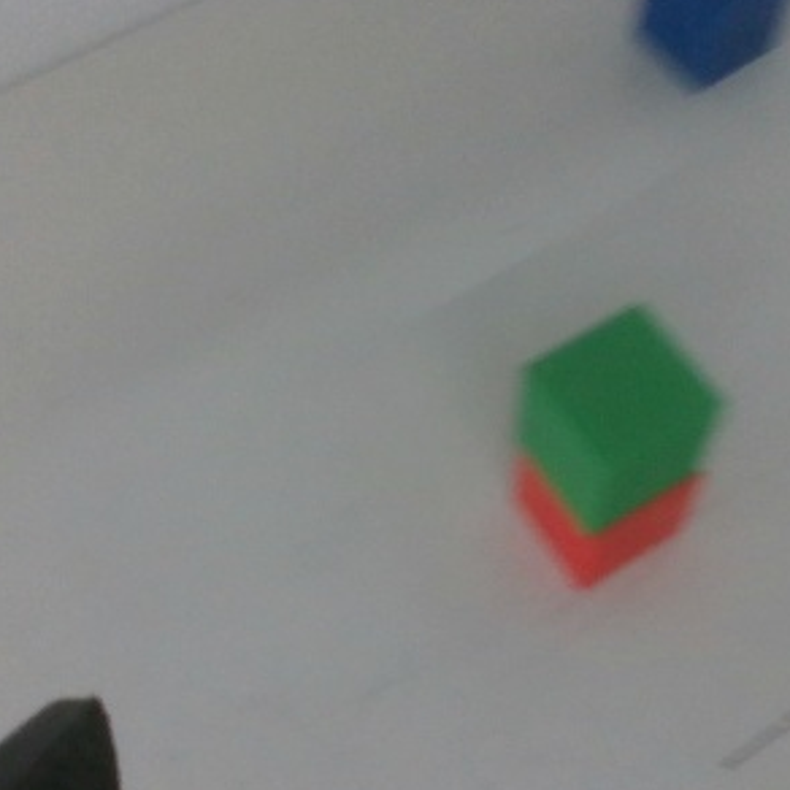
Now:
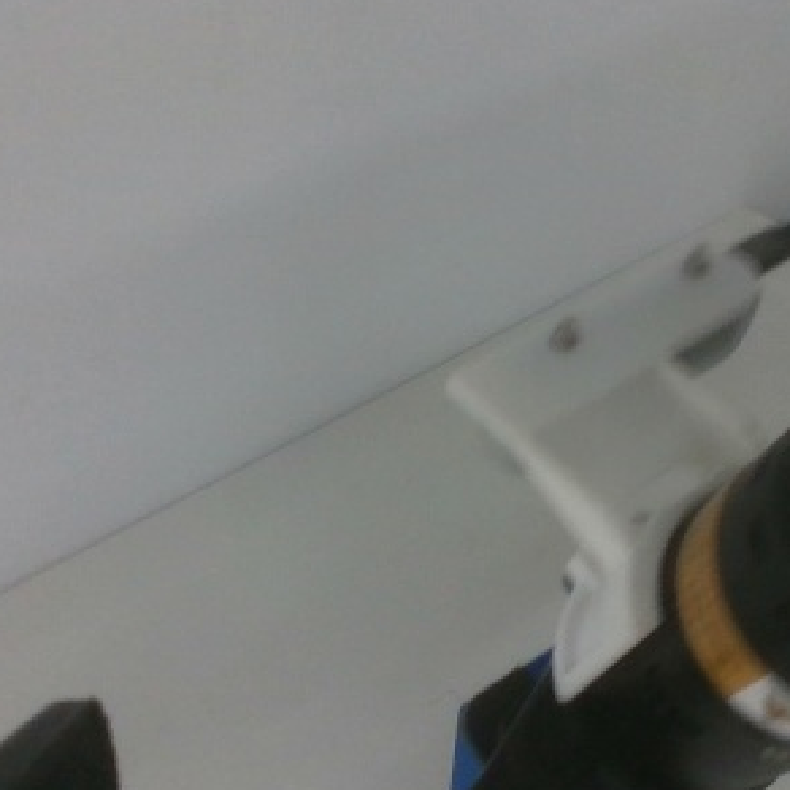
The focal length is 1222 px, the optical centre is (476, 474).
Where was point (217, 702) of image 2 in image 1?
[249, 200]
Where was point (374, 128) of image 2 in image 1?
out of view
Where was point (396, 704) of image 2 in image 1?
[440, 216]
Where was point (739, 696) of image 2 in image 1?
moved
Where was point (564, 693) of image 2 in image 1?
moved
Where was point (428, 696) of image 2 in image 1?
[475, 210]
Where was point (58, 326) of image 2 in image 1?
out of view
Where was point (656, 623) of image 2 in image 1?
moved
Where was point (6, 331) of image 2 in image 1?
out of view
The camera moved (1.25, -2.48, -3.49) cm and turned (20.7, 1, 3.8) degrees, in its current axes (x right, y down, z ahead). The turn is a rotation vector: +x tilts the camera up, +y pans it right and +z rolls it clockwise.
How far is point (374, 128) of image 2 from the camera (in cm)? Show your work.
Match in image 1: out of view, so can't triangulate
Depth ~ 66.1 cm
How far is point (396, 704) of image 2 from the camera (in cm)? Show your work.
Match in image 1: (440, 216)
Lens distortion: small
Corrected for the turn = (440, 216) rotated by (-20.7, -1, -3.8) degrees = (417, 666)
Parallax in y = 666 - 704 = -38 px
Pixels from centre = 666 - 474 = 192 px
Depth = (focal length * move down - pixels from centre * move ahead) / parallax = (1222 * (-2.48) - 192 * (-3.49)) / (-38) = (-3030.56 - (-670.08)) / (-38) = -2360.48 / (-38) = 62.1 cm
